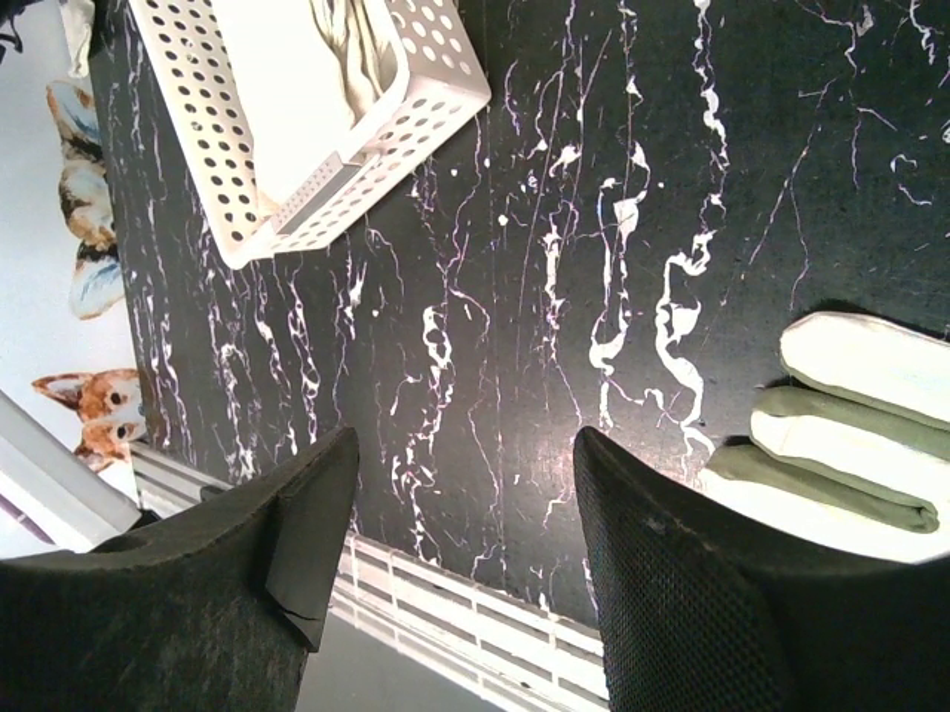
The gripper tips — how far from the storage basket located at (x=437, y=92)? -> approx 223 mm
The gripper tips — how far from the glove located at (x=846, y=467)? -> approx 196 mm
